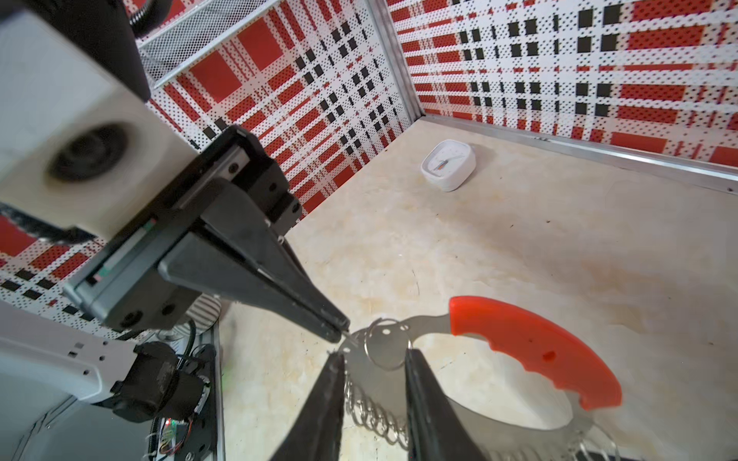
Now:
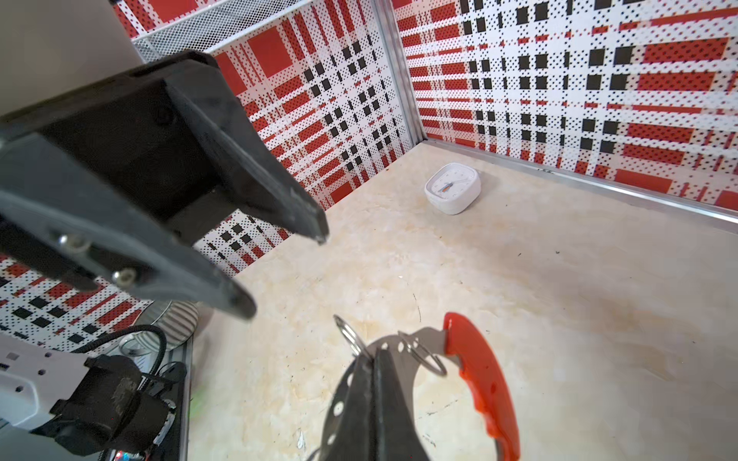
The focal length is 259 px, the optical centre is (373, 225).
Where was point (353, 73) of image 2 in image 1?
[344, 55]
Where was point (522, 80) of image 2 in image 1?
[514, 47]
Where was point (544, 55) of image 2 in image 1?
[533, 20]
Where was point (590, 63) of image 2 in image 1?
[580, 25]
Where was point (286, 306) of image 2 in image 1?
hidden
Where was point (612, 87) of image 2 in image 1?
[603, 48]
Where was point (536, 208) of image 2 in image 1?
[529, 179]
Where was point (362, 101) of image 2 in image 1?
[356, 83]
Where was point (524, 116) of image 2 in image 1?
[518, 85]
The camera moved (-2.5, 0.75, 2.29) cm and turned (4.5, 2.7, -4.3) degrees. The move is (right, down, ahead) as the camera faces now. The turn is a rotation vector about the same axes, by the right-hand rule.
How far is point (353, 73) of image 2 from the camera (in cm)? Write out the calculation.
Match in image 1: (344, 55)
Lens distortion: small, but non-square pixels can throw off triangulation
Depth ≈ 65.9 cm
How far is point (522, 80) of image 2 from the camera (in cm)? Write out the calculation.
Match in image 1: (514, 47)
Lens distortion: small, but non-square pixels can throw off triangulation
Depth ≈ 48.0 cm
